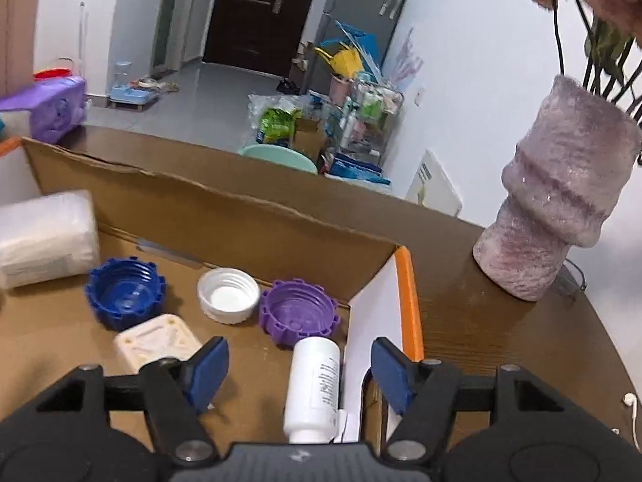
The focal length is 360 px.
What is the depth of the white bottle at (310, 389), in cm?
19.8
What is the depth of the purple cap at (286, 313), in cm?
24.8
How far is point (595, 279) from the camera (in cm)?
42.4
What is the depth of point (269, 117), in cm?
227.2
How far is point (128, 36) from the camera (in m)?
2.224
